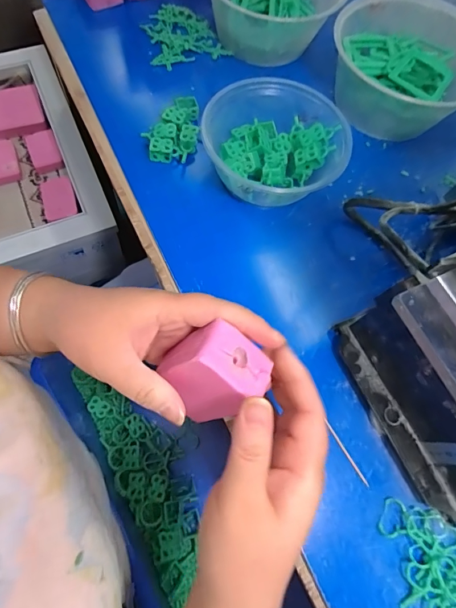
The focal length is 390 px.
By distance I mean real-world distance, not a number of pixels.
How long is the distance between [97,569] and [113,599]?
0.75 inches

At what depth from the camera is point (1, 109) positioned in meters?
0.622

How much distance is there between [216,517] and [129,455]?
0.801ft

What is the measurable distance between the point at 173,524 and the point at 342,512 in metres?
0.184

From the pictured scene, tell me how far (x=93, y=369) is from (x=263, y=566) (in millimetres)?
132

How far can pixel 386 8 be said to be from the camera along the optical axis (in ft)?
1.333

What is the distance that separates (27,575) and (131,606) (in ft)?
0.575

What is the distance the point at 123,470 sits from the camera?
417 millimetres

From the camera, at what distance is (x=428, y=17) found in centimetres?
40.4

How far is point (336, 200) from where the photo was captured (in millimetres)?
393

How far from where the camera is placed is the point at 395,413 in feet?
1.037

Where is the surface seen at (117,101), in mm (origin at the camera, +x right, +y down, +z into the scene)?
(-136, -250, 442)

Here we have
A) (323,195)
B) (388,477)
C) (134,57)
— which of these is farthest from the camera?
(134,57)

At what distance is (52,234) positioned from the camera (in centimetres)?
51.2

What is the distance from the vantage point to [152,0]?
1.531 feet

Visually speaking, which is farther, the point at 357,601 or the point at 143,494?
the point at 143,494

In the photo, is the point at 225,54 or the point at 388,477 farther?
the point at 225,54

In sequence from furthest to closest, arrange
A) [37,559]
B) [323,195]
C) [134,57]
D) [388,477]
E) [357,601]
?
[134,57] → [323,195] → [388,477] → [357,601] → [37,559]

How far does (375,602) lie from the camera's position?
0.940 ft

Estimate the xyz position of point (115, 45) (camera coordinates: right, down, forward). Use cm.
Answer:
(-14.1, -32.7, 44.6)

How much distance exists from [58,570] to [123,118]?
0.455 m

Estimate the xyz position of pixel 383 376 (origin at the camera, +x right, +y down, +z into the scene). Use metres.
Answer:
(0.120, 0.054, 0.316)

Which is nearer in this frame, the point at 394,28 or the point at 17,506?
the point at 17,506
